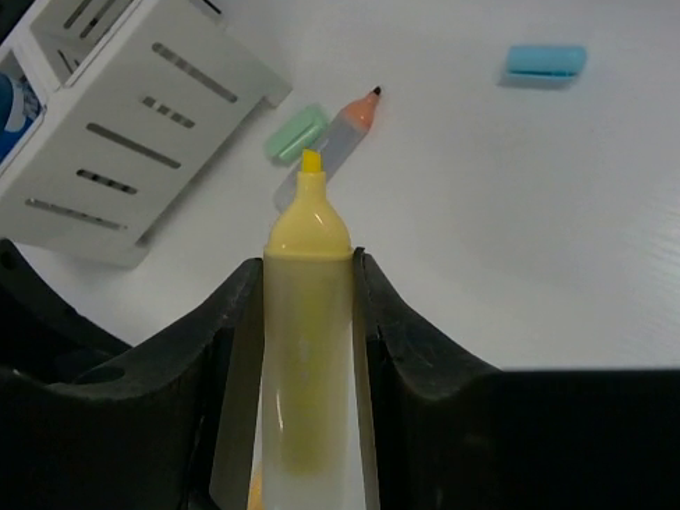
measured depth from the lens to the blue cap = 304 millimeters.
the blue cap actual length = 40 millimeters.
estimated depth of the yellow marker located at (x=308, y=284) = 141 millimeters.
